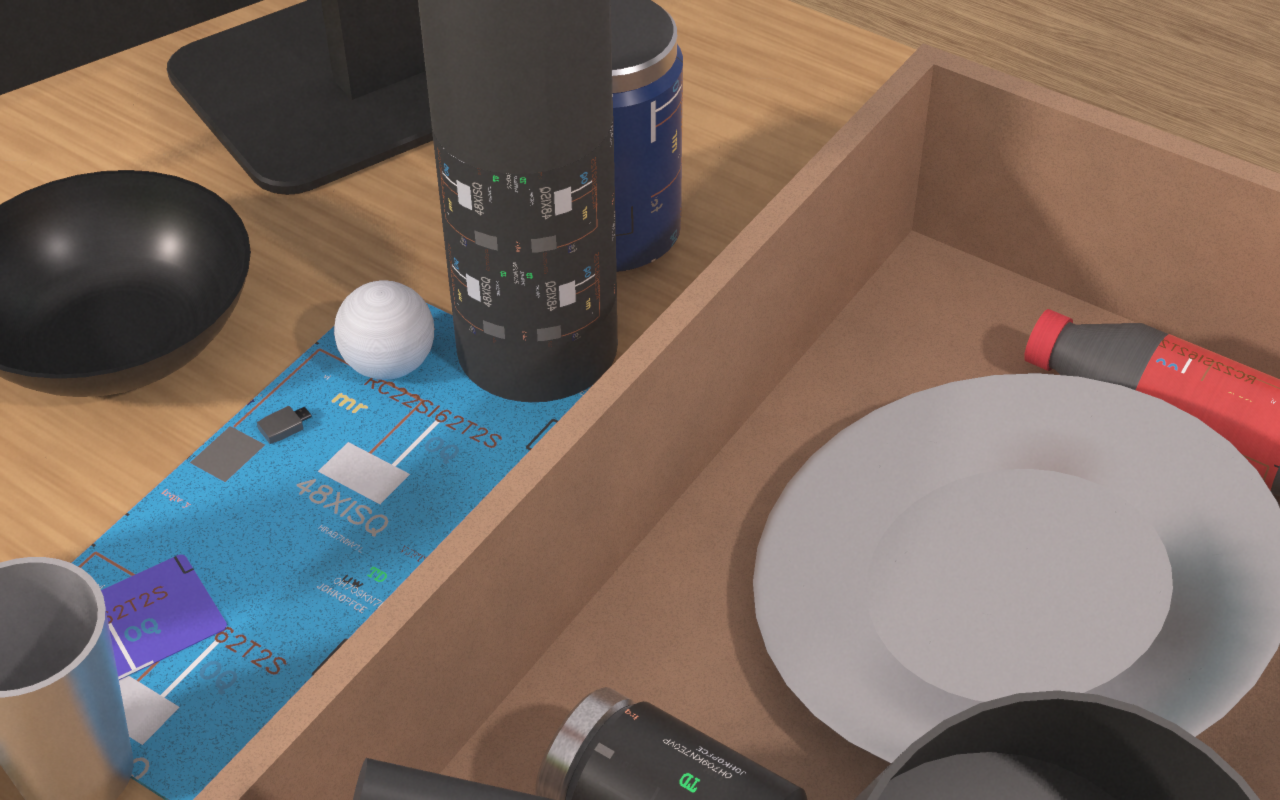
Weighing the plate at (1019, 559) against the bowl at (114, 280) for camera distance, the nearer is the plate.
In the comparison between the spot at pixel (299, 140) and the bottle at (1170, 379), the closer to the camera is the bottle at (1170, 379).
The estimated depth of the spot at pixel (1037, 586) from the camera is 33 inches.
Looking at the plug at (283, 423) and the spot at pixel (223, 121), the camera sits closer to the plug at (283, 423).
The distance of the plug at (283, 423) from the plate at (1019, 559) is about 15 inches.
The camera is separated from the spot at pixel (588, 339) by 38 inches.
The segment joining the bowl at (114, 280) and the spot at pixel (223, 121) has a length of 6 inches.
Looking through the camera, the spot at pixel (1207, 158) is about 37 inches away.
